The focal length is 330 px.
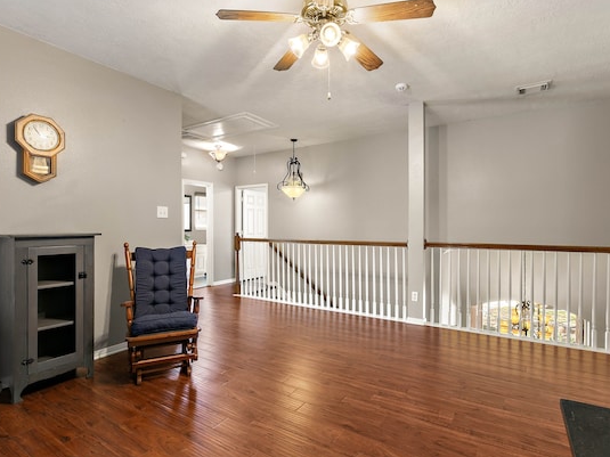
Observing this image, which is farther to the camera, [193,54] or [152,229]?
[152,229]

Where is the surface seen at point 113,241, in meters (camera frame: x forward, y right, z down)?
(3.12, -1.78, 0.12)

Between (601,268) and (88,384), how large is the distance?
5.52 m

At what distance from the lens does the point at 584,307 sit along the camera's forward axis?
4470mm

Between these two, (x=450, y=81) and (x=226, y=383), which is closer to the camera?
(x=226, y=383)

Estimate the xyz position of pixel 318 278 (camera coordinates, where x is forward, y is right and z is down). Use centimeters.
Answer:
(613, 26, 92)

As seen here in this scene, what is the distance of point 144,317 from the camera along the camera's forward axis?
2.76 m

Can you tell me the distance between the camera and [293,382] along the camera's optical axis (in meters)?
2.53

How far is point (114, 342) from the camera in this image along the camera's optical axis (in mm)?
3184

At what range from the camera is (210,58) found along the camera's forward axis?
289 centimetres

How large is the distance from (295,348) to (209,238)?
13.2 feet

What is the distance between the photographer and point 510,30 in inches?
96.1

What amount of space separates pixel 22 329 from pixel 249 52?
2647 mm

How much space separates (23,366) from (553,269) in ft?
18.4

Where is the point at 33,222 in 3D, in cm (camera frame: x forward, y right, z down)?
(261, -209, -5)

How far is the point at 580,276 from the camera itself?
10.6ft

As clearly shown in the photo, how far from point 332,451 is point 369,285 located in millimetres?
4027

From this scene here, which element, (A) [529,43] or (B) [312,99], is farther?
(B) [312,99]

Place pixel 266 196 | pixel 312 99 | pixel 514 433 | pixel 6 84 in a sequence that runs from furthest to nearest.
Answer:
pixel 266 196, pixel 312 99, pixel 6 84, pixel 514 433

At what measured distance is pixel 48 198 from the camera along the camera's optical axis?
2688 millimetres

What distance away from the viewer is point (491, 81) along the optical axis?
11.1 ft

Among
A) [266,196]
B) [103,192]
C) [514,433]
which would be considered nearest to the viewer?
[514,433]

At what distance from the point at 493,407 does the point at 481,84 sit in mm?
3063
